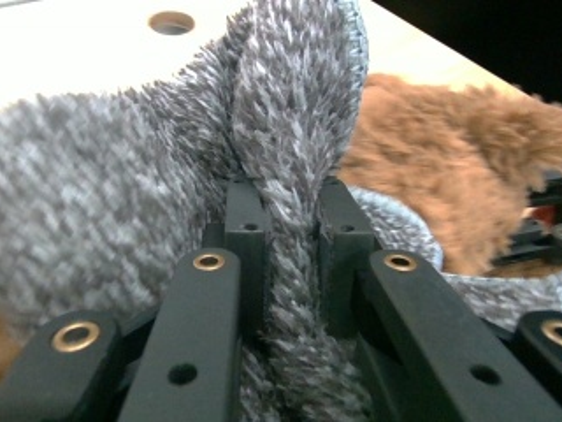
How far away does the grey knitted garment at column 88, row 192 sit from the point where this was shot, in m? Number only.
0.086
Can you tell me which is farther away, point column 280, row 327 or point column 65, row 327?
point column 280, row 327
Estimate the camera's range to point column 30, row 361. Use m. Number only.
0.052
How far apart are point column 130, row 331 and the grey knitted garment at column 88, row 192 in real space, point to point, in m? Number only.
0.036
Compute the norm of the vector from point column 257, row 109 to point column 280, row 327. Use m. Number only.
0.053
Depth to point column 130, row 331, please. Use m. Number only.
0.068
How far off is point column 257, row 109 from whoever took this picture, in m? Number only.
0.096
What's the range from the camera to point column 297, row 152, in m? Number only.
0.096
